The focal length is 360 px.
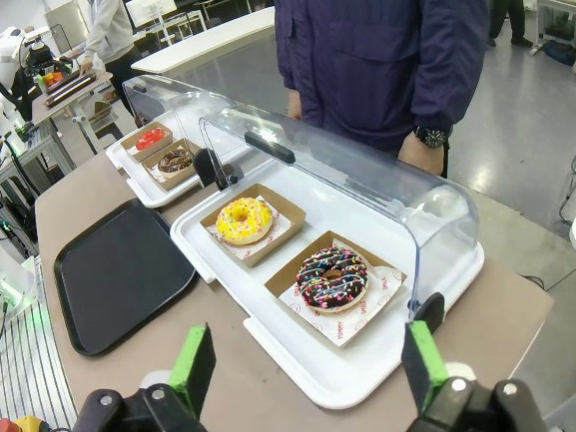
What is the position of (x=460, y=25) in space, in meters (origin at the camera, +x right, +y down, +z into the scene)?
(0.258, -0.287, 0.452)

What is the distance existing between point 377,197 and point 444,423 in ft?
0.971

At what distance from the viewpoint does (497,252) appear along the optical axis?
128.8 cm

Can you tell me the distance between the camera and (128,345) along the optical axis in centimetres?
50.5

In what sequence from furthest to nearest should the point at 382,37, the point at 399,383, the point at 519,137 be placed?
the point at 519,137 > the point at 382,37 > the point at 399,383

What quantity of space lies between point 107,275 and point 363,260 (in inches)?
18.49

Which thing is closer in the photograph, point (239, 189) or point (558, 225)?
point (239, 189)

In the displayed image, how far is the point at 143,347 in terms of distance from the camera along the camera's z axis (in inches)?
19.62

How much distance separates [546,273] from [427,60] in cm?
108.7

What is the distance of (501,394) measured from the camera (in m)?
0.078

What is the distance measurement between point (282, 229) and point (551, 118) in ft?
7.153

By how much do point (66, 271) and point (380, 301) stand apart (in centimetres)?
63.5

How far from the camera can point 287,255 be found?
1.776 ft

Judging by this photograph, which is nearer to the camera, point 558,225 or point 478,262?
point 478,262

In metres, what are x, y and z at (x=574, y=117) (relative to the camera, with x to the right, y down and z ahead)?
(1.830, -0.644, 1.751)

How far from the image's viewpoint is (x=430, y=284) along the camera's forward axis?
1.168 feet

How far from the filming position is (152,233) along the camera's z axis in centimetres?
67.2

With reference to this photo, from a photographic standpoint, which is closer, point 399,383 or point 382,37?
point 399,383

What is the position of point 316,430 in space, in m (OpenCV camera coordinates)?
(0.032, 0.235, 0.352)

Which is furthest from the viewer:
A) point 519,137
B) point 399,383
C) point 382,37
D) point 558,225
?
point 519,137

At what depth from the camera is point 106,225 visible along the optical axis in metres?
0.745

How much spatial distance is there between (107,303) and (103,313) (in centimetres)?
2.0

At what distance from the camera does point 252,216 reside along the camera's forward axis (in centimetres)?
56.4
